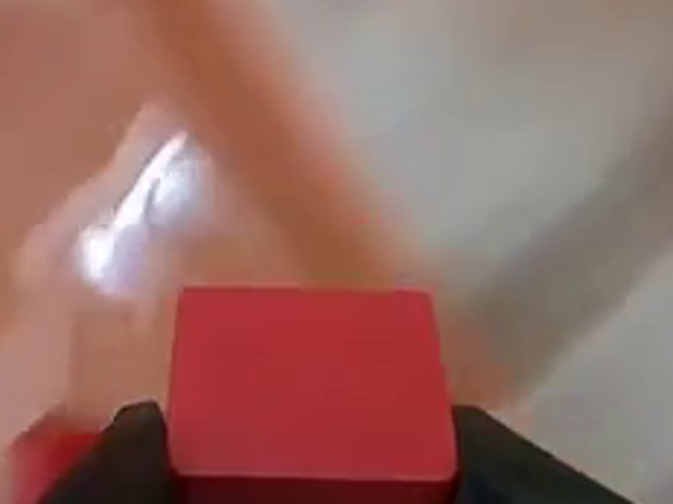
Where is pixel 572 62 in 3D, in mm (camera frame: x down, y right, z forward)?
(-49, 60, 258)

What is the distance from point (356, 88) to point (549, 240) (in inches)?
2.54

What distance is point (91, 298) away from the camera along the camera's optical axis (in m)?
0.243

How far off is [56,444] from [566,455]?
0.136 meters

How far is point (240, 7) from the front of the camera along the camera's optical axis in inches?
9.73

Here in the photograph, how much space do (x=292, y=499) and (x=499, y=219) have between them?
181 mm

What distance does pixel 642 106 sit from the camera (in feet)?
0.853

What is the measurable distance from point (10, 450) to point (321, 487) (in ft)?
0.597

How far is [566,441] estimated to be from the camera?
0.260 m

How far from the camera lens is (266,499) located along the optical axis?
8.4 cm

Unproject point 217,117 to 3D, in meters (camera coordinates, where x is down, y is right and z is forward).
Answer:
(-0.035, -0.032, 0.245)

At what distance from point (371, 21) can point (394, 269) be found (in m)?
0.065

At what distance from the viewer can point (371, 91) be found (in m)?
0.252

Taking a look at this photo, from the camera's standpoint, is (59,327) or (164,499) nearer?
(164,499)

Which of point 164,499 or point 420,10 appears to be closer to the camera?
point 164,499

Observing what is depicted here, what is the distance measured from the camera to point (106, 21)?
24.2cm

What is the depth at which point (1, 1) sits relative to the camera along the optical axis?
0.238 meters

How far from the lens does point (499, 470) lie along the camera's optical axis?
8.6 cm

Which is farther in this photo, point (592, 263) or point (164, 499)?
point (592, 263)

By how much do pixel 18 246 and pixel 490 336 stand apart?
127 millimetres

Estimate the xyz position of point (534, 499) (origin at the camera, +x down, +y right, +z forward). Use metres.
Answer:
(0.020, 0.016, 0.079)
